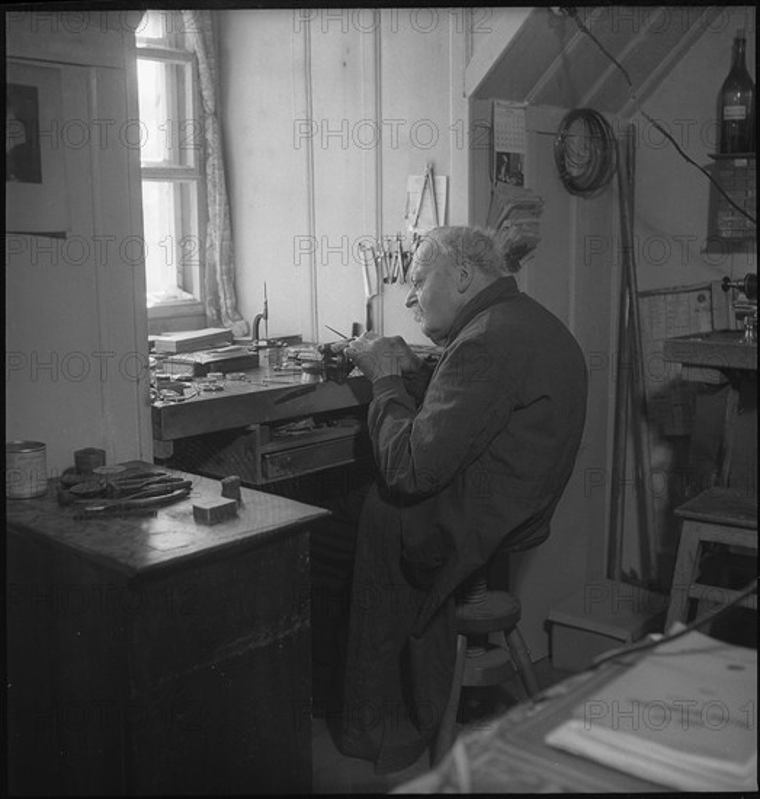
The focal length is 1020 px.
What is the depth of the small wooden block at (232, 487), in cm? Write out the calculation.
Edge pixels: (233, 475), (233, 500)
Physical size across the view ≈ 6.0 cm
Size in pixels = 500 - 475 = 25 px
Distance from the camera = focal length × physical size / size in pixels = 1020 × 6.0 / 25 = 244.8 cm
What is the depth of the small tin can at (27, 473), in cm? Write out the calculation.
Edge pixels: (27, 440), (27, 499)
Physical size across the view ≈ 14.6 cm
Size in pixels = 499 - 440 = 59 px
Distance from the camera = focal length × physical size / size in pixels = 1020 × 14.6 / 59 = 252.4 cm
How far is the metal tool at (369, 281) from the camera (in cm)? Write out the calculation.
Edge pixels: (366, 241), (375, 331)
Physical size across the view ≈ 34.6 cm
Size in pixels = √((375 - 366)² + (331 - 241)²) = 90 px
Distance from the camera = focal length × physical size / size in pixels = 1020 × 34.6 / 90 = 392.1 cm
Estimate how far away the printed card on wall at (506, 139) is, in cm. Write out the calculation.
Edge pixels: (509, 102), (509, 185)
Physical size across the view ≈ 28.8 cm
Size in pixels = 185 - 102 = 83 px
Distance from the camera = focal length × physical size / size in pixels = 1020 × 28.8 / 83 = 353.9 cm
